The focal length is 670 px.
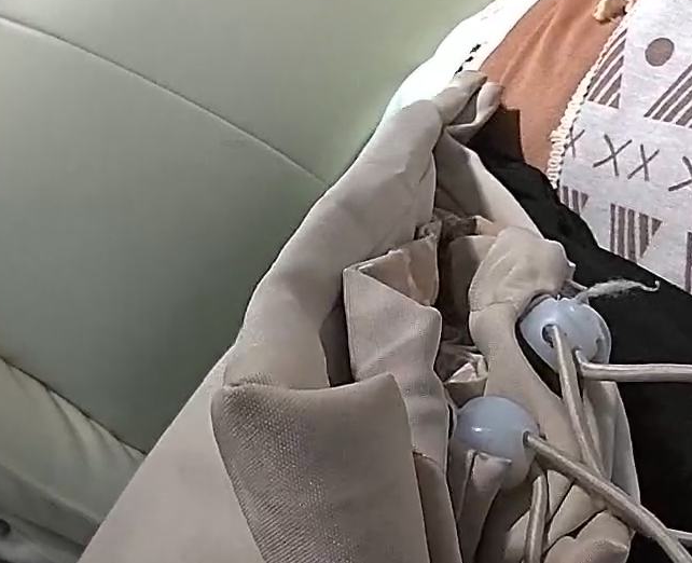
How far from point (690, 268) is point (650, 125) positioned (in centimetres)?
6.6

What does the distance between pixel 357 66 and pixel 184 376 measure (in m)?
0.280

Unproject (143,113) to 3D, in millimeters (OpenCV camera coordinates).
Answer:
(-154, -130, 477)

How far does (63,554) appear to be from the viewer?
465mm

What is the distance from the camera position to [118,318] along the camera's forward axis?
0.493 m

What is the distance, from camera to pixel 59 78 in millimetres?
458

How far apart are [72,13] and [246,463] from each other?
49.0 centimetres

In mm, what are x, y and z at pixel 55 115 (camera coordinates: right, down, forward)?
(-222, -132, 462)

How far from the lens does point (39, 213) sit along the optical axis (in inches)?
18.43

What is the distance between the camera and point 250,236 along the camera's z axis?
0.512m

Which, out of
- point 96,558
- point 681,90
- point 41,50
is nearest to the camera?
point 681,90

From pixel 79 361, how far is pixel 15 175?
0.503 feet

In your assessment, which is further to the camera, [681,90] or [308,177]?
[308,177]

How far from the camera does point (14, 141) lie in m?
0.456

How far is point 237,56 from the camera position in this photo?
0.492m

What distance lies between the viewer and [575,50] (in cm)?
31.3

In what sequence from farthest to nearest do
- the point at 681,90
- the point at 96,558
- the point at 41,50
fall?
the point at 41,50 > the point at 96,558 > the point at 681,90

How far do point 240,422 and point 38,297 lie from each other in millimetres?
465

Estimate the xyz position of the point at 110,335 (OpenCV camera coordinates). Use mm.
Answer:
(-184, 35, 493)

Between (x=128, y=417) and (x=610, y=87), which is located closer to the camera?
(x=610, y=87)

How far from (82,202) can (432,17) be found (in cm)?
31.3

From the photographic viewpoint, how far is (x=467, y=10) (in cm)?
53.7
